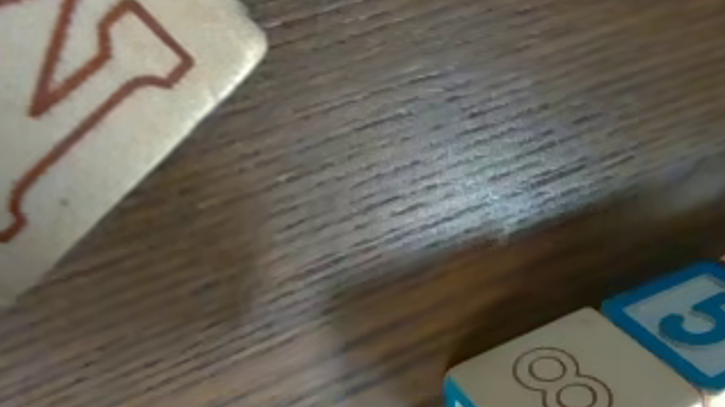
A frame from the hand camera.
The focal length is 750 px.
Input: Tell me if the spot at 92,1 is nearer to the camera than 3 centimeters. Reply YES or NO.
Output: NO
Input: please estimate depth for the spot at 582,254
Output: Roughly 12.8 centimeters.
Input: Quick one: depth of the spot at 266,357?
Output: I'd say 11.1 centimeters.
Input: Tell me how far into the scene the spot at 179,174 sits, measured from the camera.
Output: Estimated at 9.6 centimeters.
